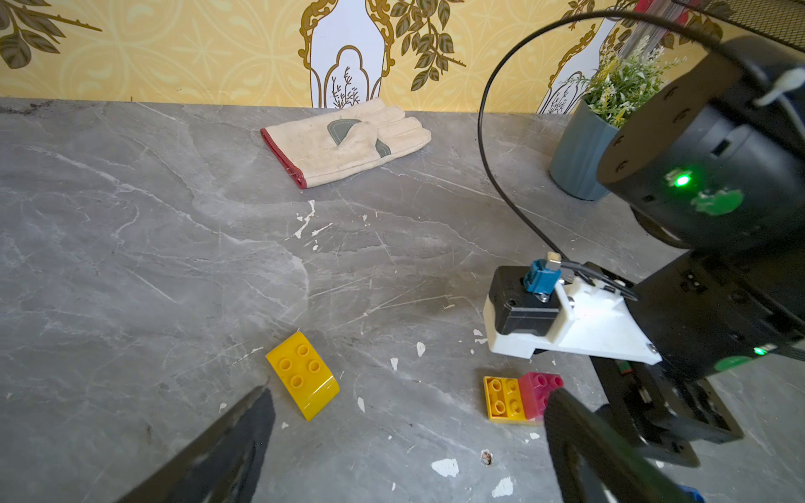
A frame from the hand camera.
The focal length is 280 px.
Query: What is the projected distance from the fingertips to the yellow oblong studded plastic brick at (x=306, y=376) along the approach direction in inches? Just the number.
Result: 3.7
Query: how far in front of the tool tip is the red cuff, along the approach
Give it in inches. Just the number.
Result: 12.2
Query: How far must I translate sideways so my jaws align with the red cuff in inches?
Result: left by 5.7
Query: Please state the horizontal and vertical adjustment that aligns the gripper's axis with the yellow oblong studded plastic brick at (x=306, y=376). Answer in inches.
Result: left by 3.1; down by 4.1
